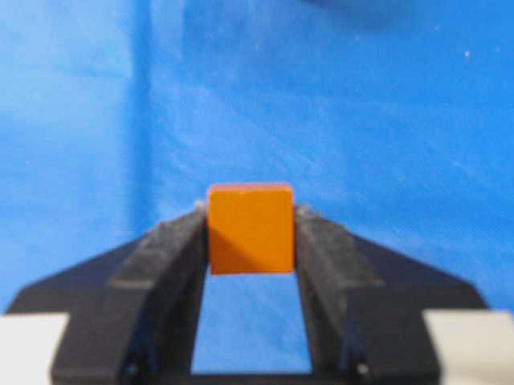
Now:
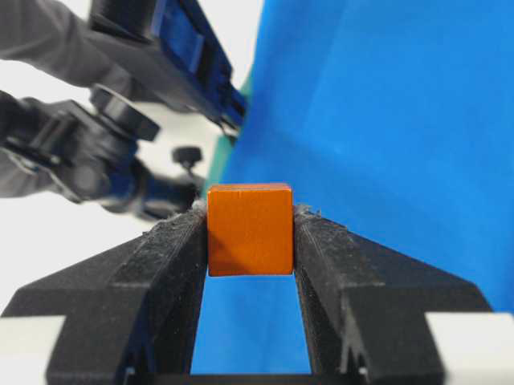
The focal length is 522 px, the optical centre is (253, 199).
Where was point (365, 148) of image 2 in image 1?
out of view
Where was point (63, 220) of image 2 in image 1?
out of view
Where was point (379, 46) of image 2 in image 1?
out of view
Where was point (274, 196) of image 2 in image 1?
moved
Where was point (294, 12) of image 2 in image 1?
out of view
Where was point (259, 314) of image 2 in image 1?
out of view
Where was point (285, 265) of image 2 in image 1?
moved
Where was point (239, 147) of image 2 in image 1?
out of view
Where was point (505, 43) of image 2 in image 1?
out of view
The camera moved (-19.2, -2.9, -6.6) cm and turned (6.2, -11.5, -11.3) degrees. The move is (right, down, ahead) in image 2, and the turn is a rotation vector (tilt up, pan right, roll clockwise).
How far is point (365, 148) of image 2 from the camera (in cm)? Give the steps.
In image 1: out of view, so can't triangulate
Depth ≈ 40.0 cm
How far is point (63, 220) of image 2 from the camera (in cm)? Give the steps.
In image 1: out of view, so can't triangulate
Depth ≈ 87.7 cm
